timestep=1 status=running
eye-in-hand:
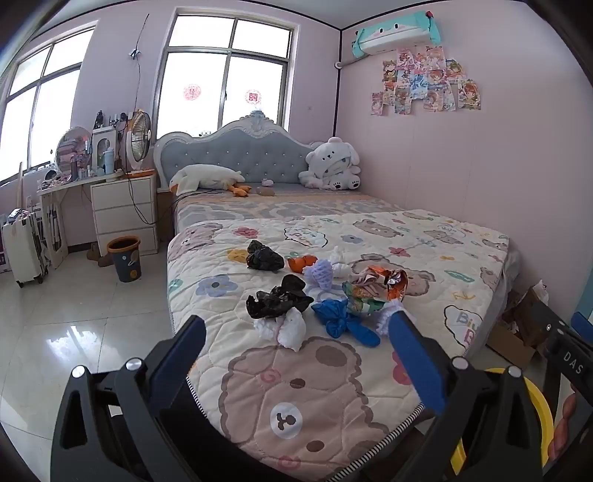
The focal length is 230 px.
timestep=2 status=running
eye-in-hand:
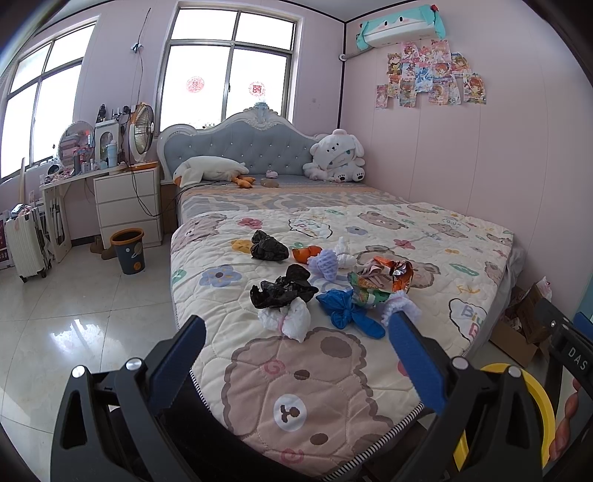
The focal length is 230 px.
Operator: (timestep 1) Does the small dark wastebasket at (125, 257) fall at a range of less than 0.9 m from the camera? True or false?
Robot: false
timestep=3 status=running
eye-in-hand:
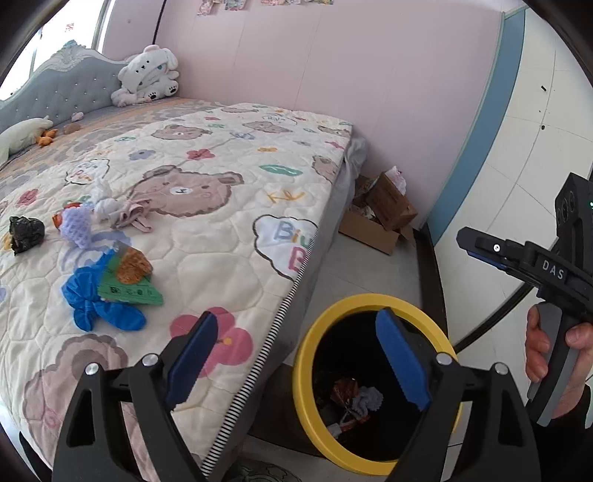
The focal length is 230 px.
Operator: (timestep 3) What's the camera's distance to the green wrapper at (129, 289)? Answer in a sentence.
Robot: The green wrapper at (129, 289) sits about 0.18 m away.
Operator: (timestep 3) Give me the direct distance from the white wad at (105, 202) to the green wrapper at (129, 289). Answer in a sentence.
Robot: It comes to 0.21 m.
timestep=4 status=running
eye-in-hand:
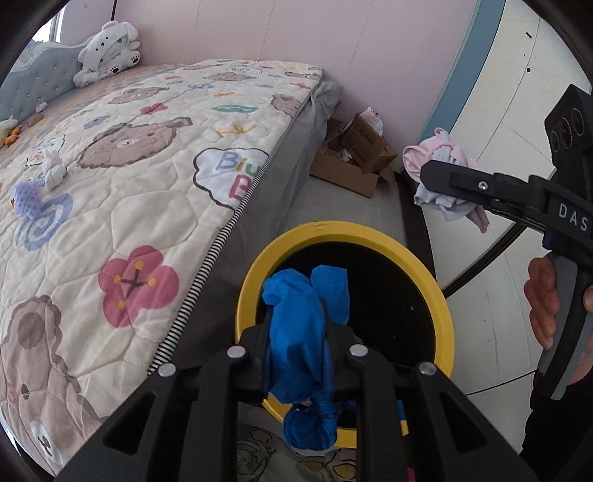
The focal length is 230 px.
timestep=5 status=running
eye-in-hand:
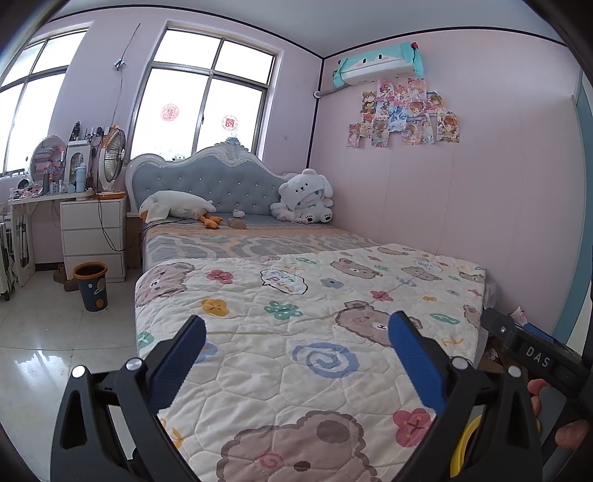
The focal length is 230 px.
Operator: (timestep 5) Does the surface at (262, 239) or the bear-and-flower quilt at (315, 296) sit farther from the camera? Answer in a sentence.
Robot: The more distant is the surface at (262, 239).
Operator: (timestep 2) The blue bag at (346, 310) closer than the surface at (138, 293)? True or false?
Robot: true
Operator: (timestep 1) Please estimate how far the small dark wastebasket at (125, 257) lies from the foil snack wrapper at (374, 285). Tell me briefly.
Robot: Looks like 1.55 m.
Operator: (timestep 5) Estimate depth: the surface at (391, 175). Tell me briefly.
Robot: Roughly 1.87 m.
